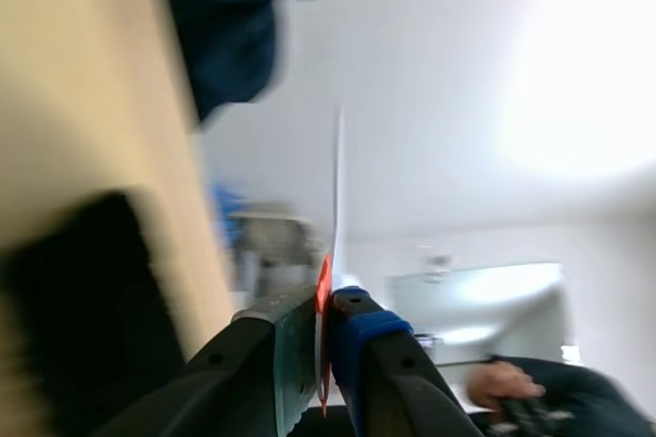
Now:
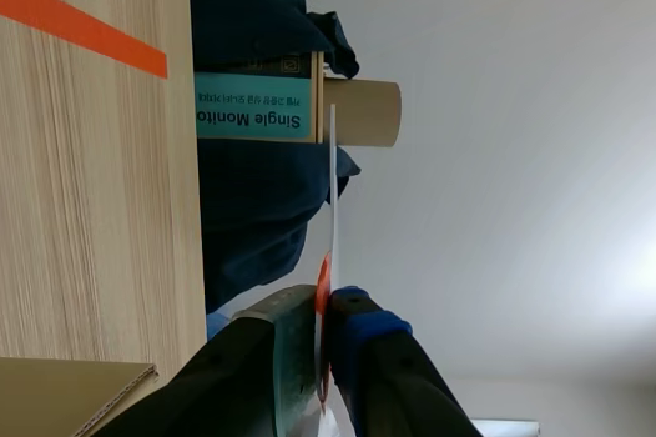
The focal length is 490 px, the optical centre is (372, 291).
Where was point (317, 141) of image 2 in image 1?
out of view
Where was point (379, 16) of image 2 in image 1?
out of view
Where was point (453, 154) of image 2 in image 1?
out of view
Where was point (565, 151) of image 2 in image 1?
out of view
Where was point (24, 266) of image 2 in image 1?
out of view
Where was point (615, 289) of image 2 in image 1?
[629, 103]
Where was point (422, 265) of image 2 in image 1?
[421, 105]
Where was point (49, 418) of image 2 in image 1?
out of view
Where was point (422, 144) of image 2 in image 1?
out of view
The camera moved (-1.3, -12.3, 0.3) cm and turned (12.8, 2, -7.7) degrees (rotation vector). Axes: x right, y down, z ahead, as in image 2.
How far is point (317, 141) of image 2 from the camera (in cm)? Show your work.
Match in image 1: out of view, so can't triangulate
Depth ≈ 55.0 cm
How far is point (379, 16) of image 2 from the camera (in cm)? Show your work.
Match in image 1: out of view, so can't triangulate
Depth ≈ 89.6 cm
